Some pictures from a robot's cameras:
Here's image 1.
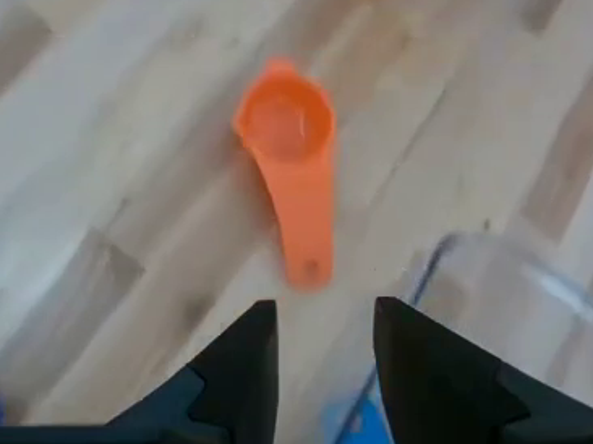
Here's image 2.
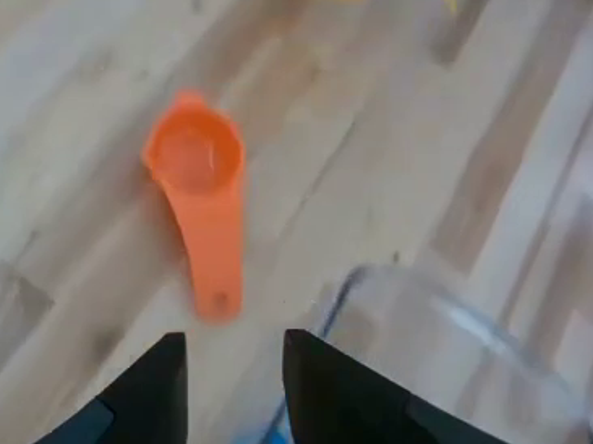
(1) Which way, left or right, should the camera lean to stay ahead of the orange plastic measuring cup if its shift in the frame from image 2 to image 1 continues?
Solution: Right
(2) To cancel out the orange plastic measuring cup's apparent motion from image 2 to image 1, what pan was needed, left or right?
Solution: Right
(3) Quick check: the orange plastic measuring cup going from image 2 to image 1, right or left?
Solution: Right
